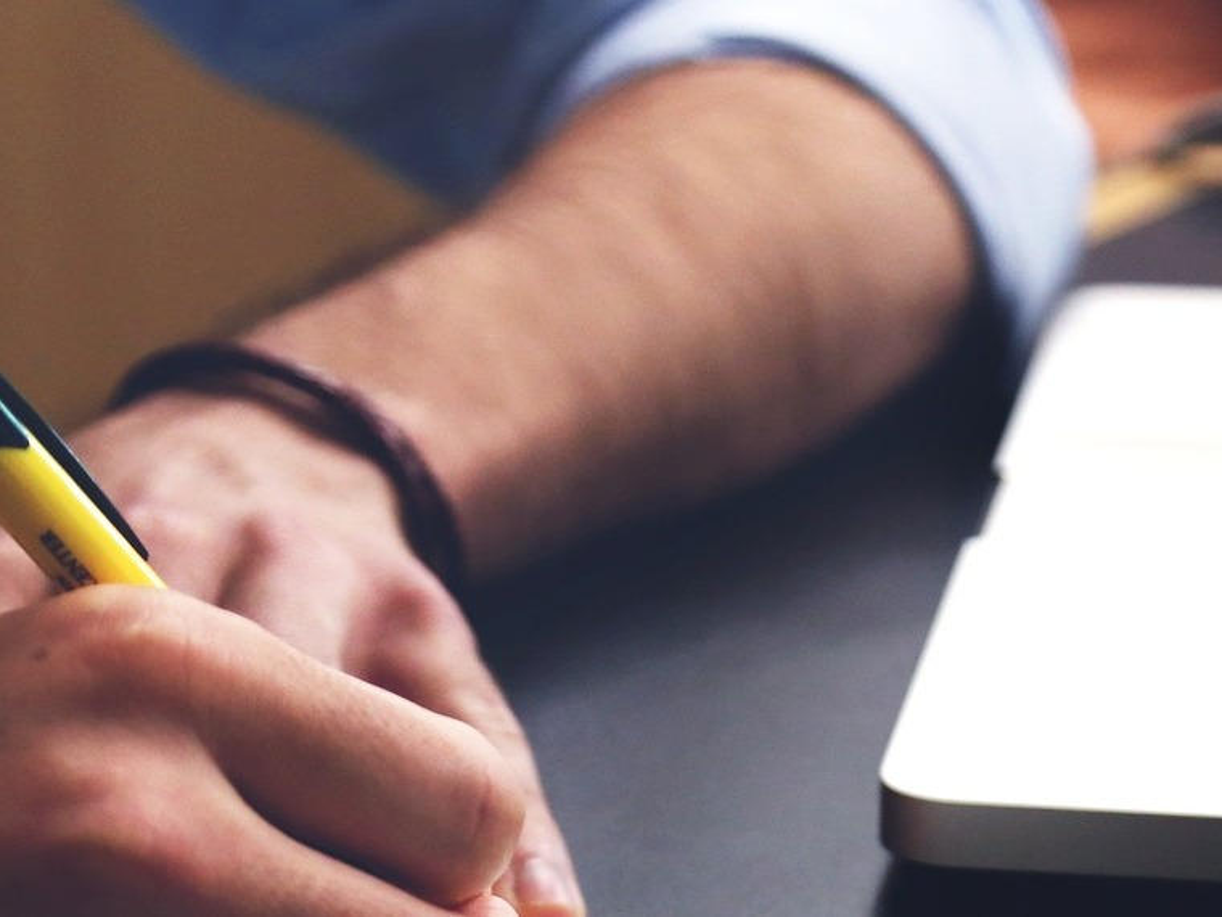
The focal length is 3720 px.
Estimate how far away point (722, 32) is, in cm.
97.8
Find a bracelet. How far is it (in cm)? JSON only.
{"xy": [322, 419], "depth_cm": 78.9}
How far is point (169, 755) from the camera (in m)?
0.556
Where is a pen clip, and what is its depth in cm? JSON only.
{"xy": [47, 443], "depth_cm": 59.5}
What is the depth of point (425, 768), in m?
0.564
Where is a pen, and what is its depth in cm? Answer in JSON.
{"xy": [15, 467], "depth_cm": 58.8}
